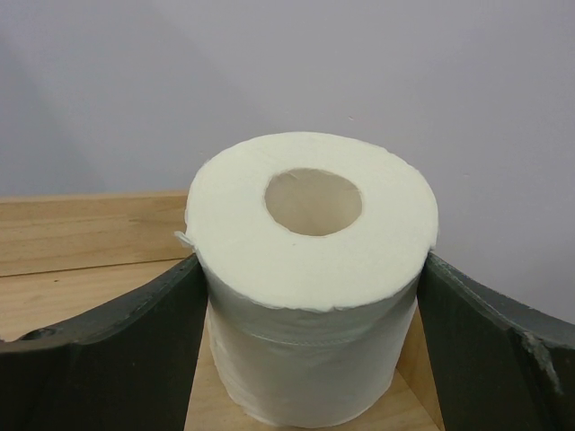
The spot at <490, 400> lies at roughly 3in from the camera.
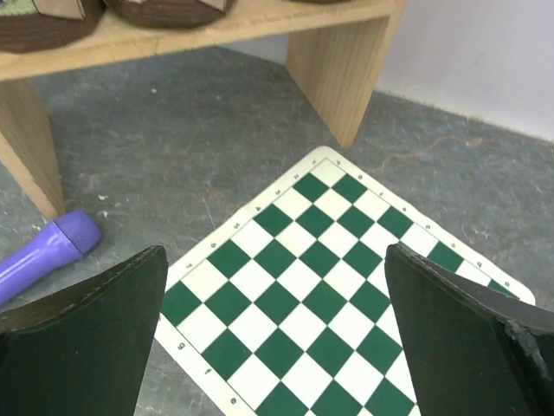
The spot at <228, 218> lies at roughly 18in from the camera.
